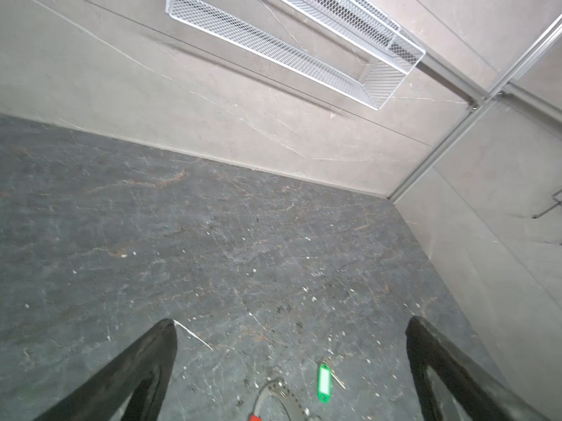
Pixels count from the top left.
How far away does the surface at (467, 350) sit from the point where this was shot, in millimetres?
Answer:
573
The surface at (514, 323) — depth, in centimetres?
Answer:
60.8
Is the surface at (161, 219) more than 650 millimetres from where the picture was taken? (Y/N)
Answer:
N
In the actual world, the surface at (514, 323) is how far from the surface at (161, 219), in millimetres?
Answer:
899
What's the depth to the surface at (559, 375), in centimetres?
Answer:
53.2
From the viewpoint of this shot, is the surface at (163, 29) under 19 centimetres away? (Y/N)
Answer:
N
